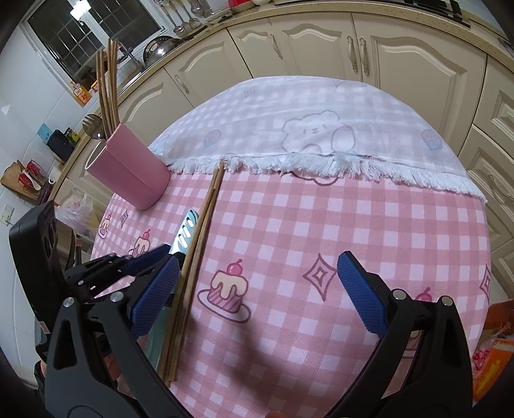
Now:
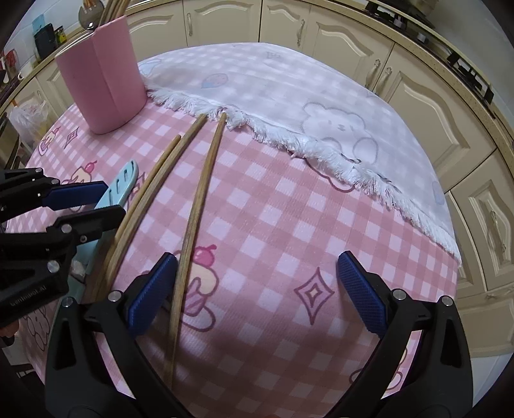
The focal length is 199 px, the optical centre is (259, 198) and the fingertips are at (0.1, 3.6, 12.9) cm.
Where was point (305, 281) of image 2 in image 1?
[310, 267]
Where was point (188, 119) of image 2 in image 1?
[203, 177]
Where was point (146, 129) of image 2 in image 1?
[176, 195]
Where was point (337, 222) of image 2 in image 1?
[328, 212]
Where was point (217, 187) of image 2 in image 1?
[233, 219]
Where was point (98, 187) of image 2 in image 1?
[164, 249]
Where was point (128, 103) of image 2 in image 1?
[156, 181]
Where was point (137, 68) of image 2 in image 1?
[151, 153]
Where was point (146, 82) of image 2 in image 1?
[163, 160]
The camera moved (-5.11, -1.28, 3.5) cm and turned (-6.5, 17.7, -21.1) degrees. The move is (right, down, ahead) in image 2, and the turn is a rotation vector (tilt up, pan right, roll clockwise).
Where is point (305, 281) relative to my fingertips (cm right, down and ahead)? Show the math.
Match in image 1: (310, 267)
Lens distortion: small
With the camera's turn undone = (310, 267) rotated by (6.5, -17.7, 21.1) degrees = (225, 244)
Parallax in x = 225 - 305 = -80 px
Pixels from centre = 225 - 259 = -34 px
Depth = (focal length * move right - pixels from centre * move ahead) / parallax = (199 * (-5.11) - (-34) * 3.5) / (-80) = (-1016.89 - (-119)) / (-80) = -897.89 / (-80) = 11.2 cm
Right of the camera: about 2.9 cm
Down from the camera: about 5.2 cm
Offset = (right, down, depth) - fingertips = (2.9, 5.2, 11.2) - (0.1, 3.6, 12.9) = (2.8, 1.6, -1.7) cm
Between the fingers? maybe
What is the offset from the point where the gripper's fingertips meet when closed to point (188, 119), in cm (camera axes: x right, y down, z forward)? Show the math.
Match in image 1: (203, 177)
Lens distortion: too large to triangulate
Estimated depth: about 16.4 cm
Right of the camera: about -6.5 cm
Down from the camera: about -7.2 cm
Offset = (right, down, depth) - fingertips = (-6.5, -7.2, 16.4) - (0.1, 3.6, 12.9) = (-6.6, -10.8, 3.5) cm
Between the fingers? no
